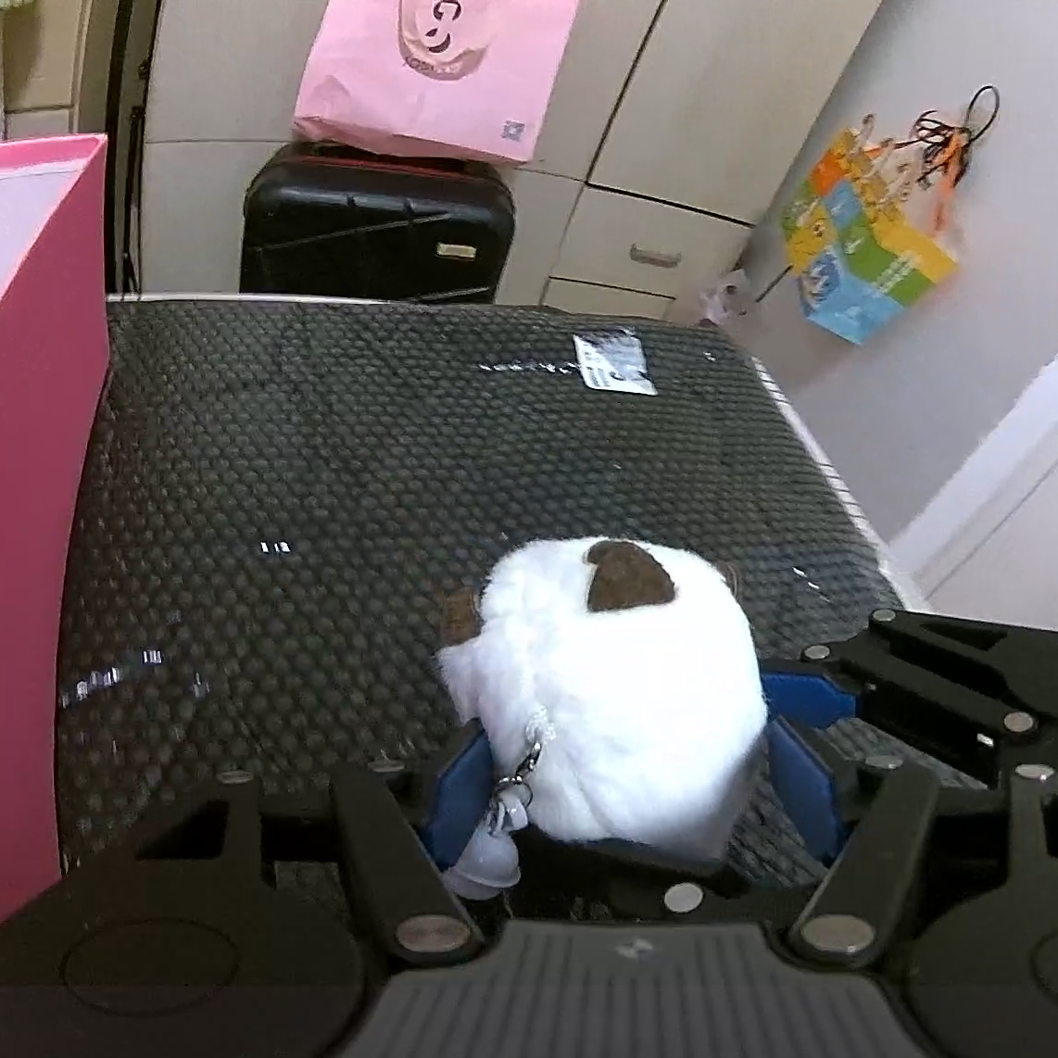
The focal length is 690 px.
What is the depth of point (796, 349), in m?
1.066
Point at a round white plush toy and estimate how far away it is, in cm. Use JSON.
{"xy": [613, 654], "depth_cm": 13.7}
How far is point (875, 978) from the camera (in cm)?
5.3
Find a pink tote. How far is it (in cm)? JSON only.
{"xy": [402, 77], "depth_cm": 64.6}
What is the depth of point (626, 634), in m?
0.139
